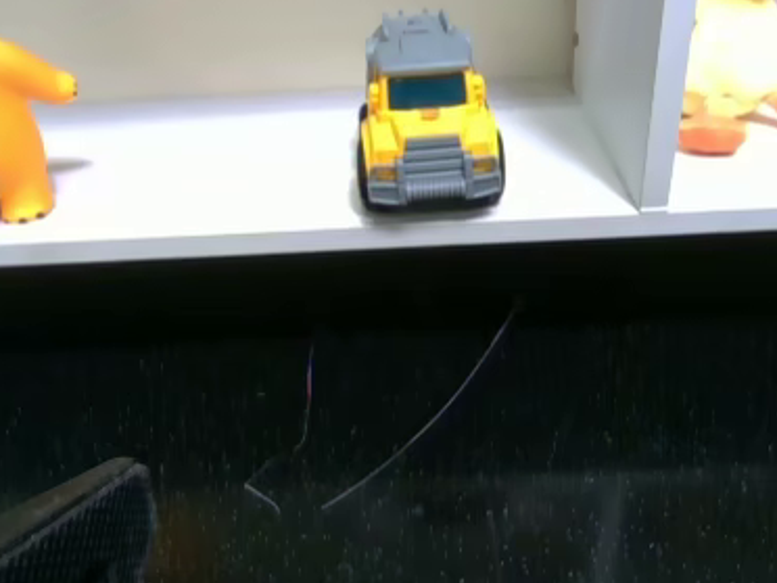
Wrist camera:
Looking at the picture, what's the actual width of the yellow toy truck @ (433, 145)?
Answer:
53 millimetres.
